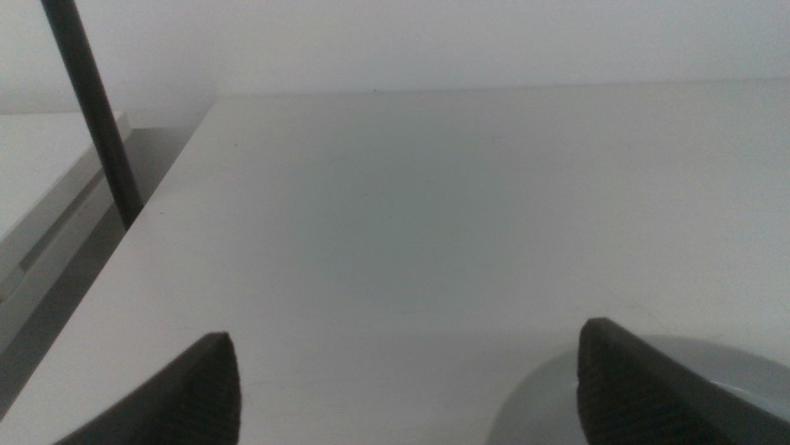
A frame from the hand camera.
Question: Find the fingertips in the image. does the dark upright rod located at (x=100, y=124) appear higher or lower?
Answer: higher

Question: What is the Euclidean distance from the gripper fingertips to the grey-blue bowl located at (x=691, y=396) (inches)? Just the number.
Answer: 2.1

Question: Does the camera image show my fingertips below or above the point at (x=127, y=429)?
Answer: above

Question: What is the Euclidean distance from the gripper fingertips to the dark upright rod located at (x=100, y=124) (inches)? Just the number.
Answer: 15.0

